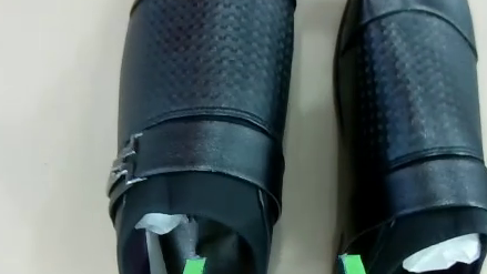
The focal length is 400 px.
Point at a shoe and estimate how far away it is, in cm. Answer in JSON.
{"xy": [194, 189], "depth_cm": 14.2}
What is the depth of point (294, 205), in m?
0.25
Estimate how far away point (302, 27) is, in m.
0.22
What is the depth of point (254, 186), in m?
0.15
